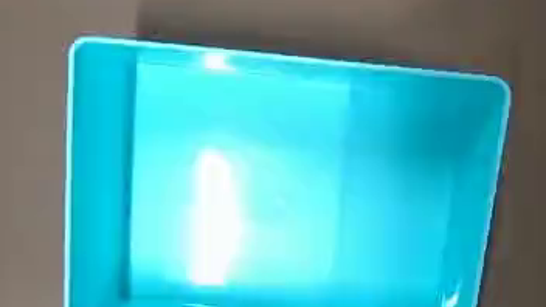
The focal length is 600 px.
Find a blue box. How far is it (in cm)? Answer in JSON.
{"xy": [279, 213], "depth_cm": 54.6}
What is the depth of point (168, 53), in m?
0.46
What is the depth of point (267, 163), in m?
0.54
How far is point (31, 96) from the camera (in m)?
0.53
